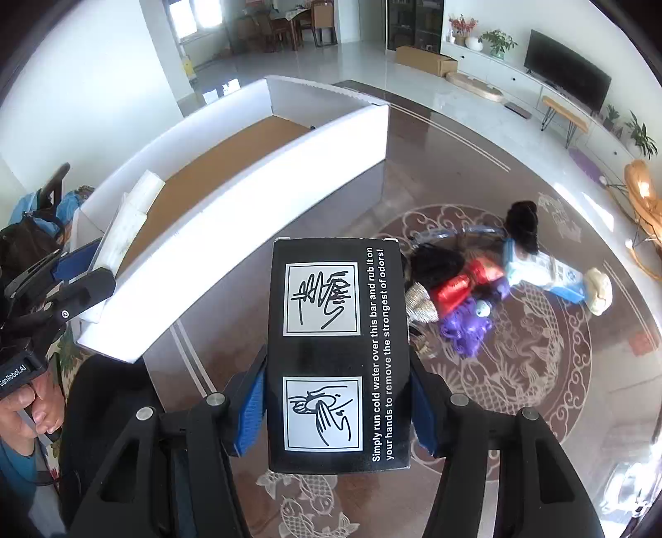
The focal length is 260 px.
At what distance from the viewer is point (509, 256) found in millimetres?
252

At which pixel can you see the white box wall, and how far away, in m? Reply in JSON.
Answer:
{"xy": [256, 194], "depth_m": 0.247}

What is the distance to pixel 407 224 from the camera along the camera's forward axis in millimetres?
307

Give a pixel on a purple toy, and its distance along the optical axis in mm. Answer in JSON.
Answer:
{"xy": [468, 327], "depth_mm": 224}

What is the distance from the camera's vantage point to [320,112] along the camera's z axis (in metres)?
0.373

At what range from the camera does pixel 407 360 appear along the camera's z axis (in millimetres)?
100

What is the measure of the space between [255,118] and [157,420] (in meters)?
0.575

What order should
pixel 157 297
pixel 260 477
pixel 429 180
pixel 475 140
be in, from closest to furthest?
pixel 260 477 → pixel 157 297 → pixel 429 180 → pixel 475 140

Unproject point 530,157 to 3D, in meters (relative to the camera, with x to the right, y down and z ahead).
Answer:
(1.337, -0.867, 1.194)

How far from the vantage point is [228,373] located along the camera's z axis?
0.789 ft

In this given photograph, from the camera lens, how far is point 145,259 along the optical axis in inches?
7.62

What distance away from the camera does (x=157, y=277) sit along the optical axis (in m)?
0.213

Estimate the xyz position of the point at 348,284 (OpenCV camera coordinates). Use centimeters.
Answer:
(0.6, 0.0, 11.0)

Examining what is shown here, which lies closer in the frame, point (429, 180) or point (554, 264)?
point (554, 264)

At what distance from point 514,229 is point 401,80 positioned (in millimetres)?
2383

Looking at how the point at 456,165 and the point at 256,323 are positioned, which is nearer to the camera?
the point at 256,323

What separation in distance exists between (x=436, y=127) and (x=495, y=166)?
0.488ft

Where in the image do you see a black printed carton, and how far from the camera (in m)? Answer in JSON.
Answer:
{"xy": [337, 360], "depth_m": 0.099}

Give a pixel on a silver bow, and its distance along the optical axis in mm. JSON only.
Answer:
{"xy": [420, 304], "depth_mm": 220}

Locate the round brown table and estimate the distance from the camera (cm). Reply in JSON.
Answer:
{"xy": [537, 392], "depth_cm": 20.0}

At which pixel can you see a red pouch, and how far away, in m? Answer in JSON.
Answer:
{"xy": [460, 289], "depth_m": 0.239}

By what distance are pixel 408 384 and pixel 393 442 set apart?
0.083ft

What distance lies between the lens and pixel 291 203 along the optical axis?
0.976 ft
